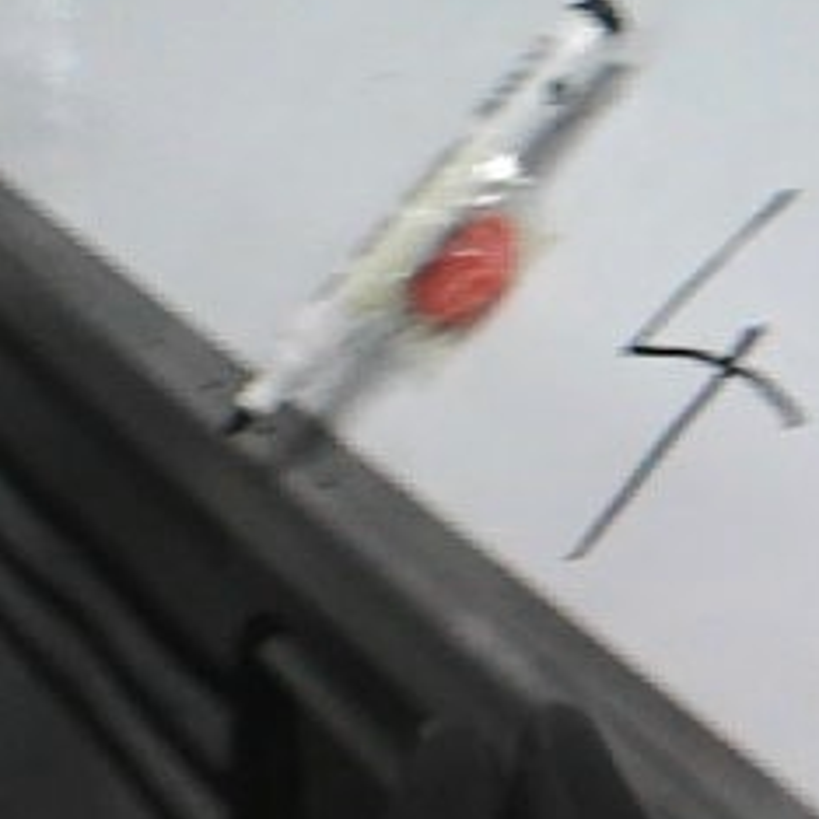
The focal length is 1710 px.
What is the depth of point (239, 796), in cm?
55.8
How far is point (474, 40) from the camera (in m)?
0.451
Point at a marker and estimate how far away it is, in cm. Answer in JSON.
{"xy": [397, 281], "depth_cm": 38.9}
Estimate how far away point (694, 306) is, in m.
0.357
